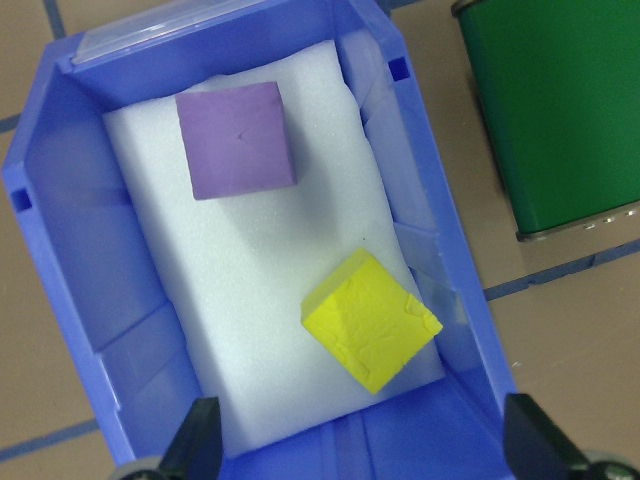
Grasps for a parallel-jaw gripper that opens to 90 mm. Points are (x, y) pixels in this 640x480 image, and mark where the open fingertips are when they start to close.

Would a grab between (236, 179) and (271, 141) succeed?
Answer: No

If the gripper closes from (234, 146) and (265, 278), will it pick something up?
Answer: No

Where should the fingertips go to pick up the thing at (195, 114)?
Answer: [[180, 158], [307, 137]]

